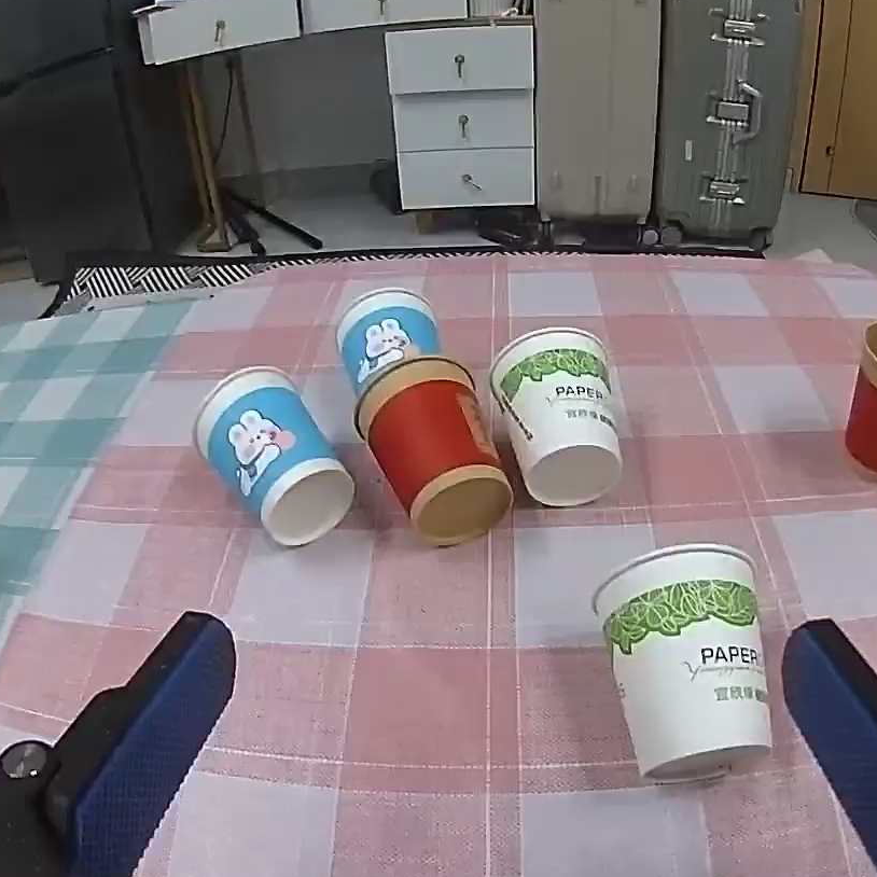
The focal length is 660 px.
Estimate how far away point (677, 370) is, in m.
0.48
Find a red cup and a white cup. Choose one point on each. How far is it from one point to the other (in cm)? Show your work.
Red cup: at (419, 420), depth ≈ 34.7 cm
White cup: at (552, 381), depth ≈ 36.7 cm
Offset in the image plane ≈ 7.4 cm
Depth offset = 36.7 - 34.7 = 2.0 cm
Distance = √(offset in the image plane² + depth offset²) = √(7.4² + 2.0²) = 7.7 cm
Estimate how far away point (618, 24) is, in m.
1.33
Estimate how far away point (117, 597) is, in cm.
32.5
